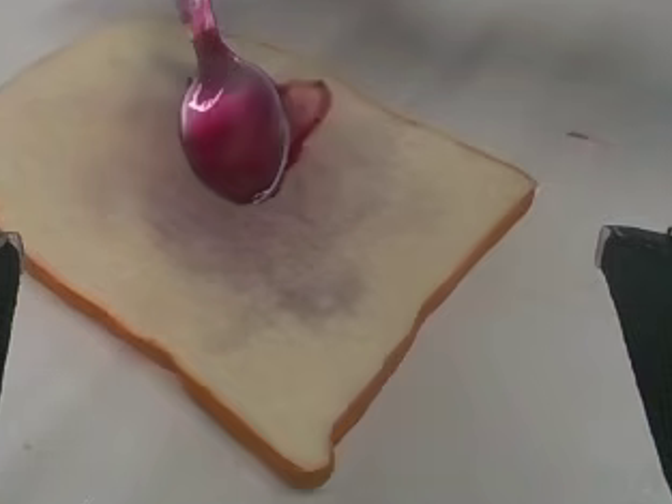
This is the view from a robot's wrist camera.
Please compare the spoon @ (228, 112) and pixel (529, 170) and say which is nearer to the camera.
A. the spoon @ (228, 112)
B. pixel (529, 170)

A

How far is pixel (282, 149) from me, looking through this camera?
A. 3.4 cm
B. 6.2 cm
C. 11.4 cm
D. 20.9 cm

D

I'd like the distance from the camera to pixel (164, 453).
A. 8.6 cm
B. 18.0 cm

B

Tell me: pixel (198, 376) or pixel (426, 228), which is nearer the camera?
A. pixel (198, 376)
B. pixel (426, 228)

A

